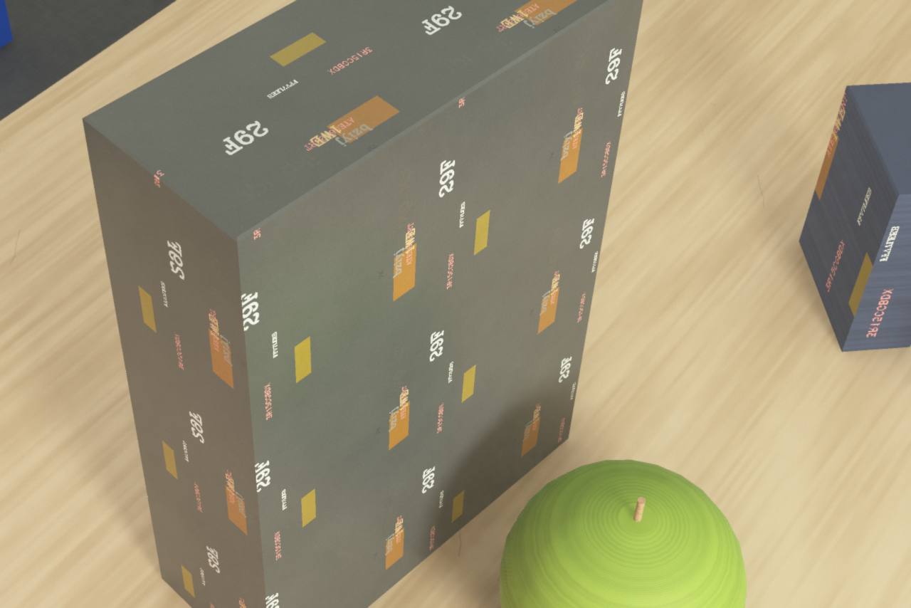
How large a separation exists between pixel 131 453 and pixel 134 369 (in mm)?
139

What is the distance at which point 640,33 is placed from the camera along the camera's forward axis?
78.0 centimetres

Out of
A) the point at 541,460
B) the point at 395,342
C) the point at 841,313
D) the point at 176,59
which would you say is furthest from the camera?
the point at 176,59

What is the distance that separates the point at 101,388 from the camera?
61.2cm

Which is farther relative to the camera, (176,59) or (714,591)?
(176,59)

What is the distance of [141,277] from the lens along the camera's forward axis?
42.0 centimetres

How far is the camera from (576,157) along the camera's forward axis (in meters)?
0.474

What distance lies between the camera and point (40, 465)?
586 mm

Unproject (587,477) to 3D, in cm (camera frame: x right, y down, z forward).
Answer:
(4.3, 5.7, 50.9)

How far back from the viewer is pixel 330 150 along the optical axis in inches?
15.28

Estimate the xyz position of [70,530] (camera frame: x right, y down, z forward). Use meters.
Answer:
(-0.141, 0.083, 0.568)

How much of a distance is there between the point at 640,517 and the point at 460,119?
152 millimetres

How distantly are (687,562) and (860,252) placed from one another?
18.7 cm

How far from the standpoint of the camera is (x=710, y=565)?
49.0 centimetres

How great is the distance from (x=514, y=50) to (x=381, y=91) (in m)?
0.040

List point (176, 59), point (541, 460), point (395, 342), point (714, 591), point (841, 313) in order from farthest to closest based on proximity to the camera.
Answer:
point (176, 59)
point (841, 313)
point (541, 460)
point (714, 591)
point (395, 342)

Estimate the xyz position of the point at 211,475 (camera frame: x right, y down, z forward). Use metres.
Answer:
(-0.073, 0.051, 0.462)

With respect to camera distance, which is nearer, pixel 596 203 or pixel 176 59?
pixel 596 203

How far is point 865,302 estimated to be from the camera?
620 millimetres

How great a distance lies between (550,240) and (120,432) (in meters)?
0.203

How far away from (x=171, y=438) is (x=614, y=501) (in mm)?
142

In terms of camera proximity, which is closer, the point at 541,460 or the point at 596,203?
the point at 596,203

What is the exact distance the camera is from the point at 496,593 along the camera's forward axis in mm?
558
